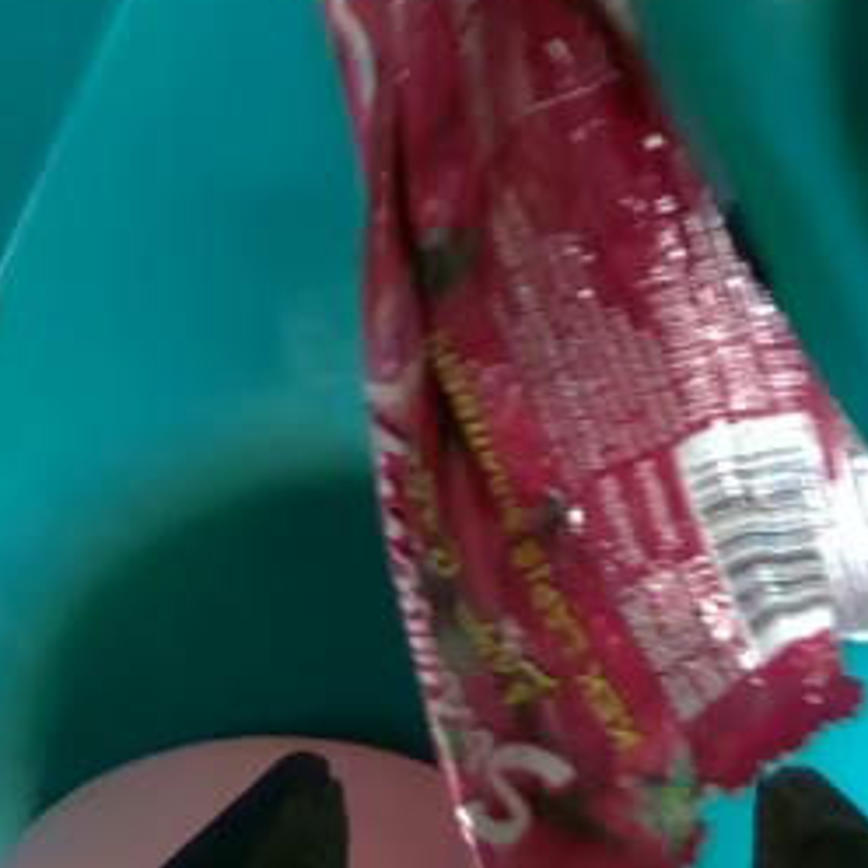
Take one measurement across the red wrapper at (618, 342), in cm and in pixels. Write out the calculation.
True size ≈ 4.4 cm
Endpoints: (368, 383), (783, 316)
Size in pixels = √((783 - 368)² + (383 - 316)²) = 420 px
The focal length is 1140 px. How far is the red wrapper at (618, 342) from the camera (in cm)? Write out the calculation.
Depth = focal length · true size / size in pixels = 1140 · 4.4 / 420 = 11.9 cm
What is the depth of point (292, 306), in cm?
13.9
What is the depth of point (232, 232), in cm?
13.5
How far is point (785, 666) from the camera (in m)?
0.134
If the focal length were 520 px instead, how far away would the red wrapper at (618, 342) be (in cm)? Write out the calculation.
Depth = focal length · true size / size in pixels = 520 · 4.4 / 420 = 5.4 cm
